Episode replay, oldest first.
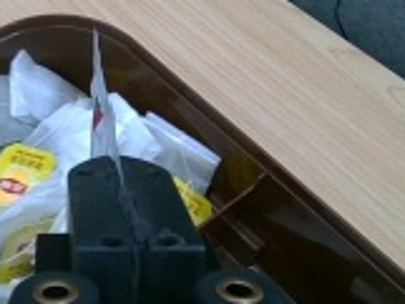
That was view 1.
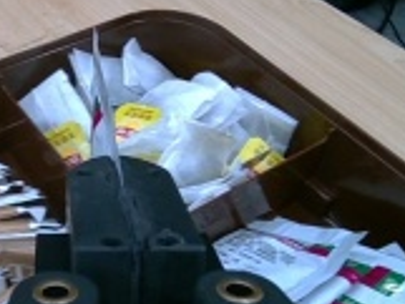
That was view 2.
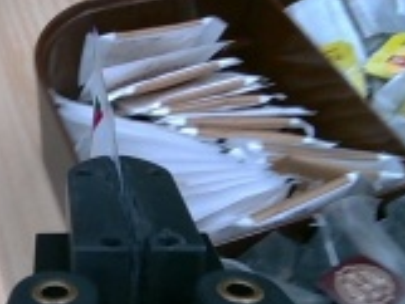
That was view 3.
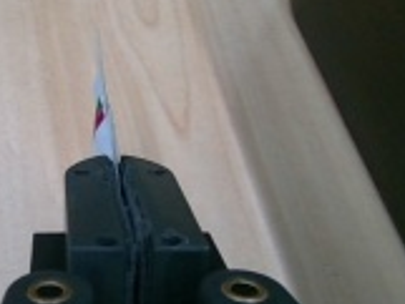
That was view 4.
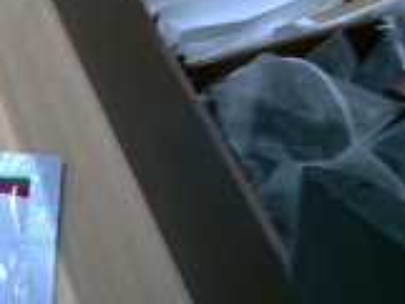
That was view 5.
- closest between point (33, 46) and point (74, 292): point (74, 292)
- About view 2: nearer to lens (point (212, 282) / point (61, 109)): point (212, 282)
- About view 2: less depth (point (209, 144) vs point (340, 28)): point (209, 144)
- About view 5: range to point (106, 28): 174 mm
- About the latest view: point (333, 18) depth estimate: 176 mm
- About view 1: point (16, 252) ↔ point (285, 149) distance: 175 mm
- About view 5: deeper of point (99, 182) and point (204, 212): point (99, 182)
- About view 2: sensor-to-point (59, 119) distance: 283 mm
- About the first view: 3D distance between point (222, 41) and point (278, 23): 46 mm
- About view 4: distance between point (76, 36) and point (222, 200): 82 mm
